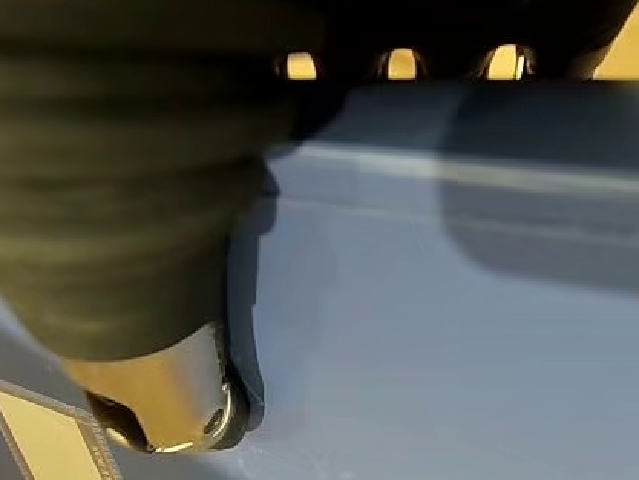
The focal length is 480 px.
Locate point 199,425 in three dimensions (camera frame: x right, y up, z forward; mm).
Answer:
(-23, -35, 90)

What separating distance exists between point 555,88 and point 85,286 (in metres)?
0.081

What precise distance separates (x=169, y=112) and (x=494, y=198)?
0.152ft

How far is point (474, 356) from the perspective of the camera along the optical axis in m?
0.069

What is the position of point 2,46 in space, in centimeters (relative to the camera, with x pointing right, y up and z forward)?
(-4.3, 2.6, 7.2)

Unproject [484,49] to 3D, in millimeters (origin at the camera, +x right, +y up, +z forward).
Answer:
(29, 33, 89)

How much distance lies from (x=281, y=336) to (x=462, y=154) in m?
0.045

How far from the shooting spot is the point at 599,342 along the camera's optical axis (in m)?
0.062

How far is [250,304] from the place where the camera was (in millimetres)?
89

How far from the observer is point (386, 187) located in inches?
2.63

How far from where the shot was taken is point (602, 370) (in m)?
0.062

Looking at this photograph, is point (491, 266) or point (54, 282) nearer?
point (491, 266)

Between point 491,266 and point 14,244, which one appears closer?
point 491,266

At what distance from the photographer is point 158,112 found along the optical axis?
2.86 inches

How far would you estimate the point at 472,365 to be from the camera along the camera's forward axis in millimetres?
70

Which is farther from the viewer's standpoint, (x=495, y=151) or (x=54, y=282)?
(x=54, y=282)

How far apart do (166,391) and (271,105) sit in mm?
53

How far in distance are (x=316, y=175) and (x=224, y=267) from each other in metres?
0.025

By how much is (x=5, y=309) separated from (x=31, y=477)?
3.02 inches

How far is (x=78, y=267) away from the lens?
0.084 metres

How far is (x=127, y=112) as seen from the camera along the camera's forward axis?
73mm
